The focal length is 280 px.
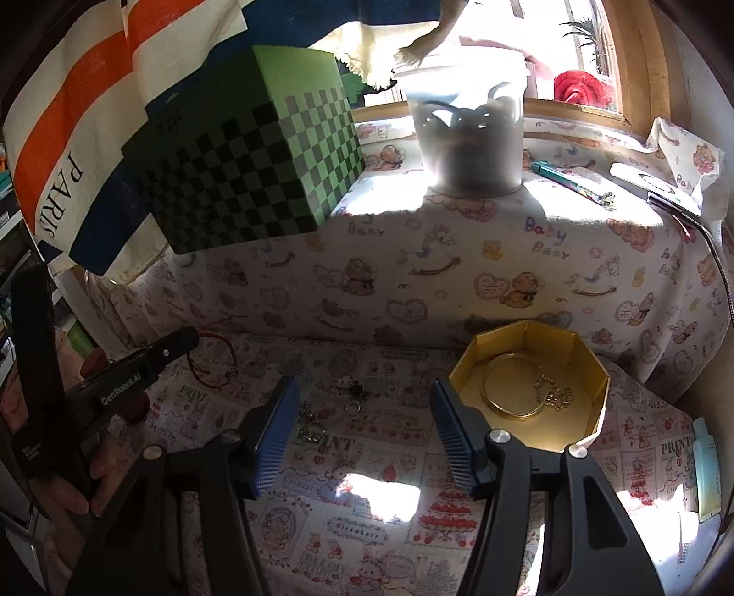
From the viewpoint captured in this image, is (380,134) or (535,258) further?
(380,134)

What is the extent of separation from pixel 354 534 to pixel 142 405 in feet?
0.99

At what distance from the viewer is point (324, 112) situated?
0.561ft

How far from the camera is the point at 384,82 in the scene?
0.522 ft

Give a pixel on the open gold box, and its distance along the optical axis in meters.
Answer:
[592, 390], 0.161 meters

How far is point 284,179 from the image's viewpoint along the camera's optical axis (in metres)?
0.15

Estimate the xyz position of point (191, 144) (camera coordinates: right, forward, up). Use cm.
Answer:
(-11.9, 14.2, 11.3)

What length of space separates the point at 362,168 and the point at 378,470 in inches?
10.60

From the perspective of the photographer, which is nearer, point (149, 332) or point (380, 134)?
point (380, 134)

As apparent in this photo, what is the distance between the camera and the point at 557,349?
199mm

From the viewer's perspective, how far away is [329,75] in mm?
172

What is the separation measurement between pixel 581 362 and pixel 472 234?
141 millimetres

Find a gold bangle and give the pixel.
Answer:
(514, 392)

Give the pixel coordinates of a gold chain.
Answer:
(555,394)

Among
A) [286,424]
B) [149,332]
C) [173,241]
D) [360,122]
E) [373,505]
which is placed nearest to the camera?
[286,424]

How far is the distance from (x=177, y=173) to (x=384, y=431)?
261 mm

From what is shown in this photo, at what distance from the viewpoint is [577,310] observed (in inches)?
7.23

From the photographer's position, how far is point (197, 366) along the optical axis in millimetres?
305

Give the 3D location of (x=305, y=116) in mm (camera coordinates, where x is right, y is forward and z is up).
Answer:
(-39, 149, 126)

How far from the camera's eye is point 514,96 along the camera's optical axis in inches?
4.65
